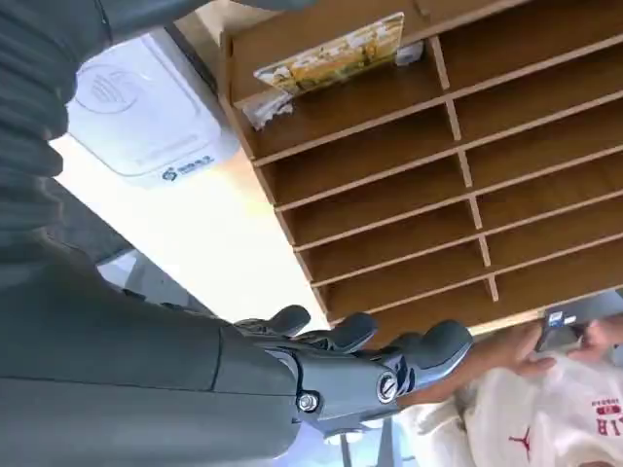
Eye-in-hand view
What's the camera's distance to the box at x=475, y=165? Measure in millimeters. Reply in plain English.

The camera is separated from the box at x=475, y=165 by 220 mm.

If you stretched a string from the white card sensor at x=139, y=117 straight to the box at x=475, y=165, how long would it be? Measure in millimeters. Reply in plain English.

The distance from the white card sensor at x=139, y=117 to the box at x=475, y=165 is 189 mm.

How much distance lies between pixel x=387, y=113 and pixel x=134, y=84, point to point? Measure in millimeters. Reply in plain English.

A straight line from pixel x=387, y=113 to pixel x=134, y=84 would be 135 mm long.

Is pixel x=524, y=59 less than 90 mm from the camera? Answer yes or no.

No.

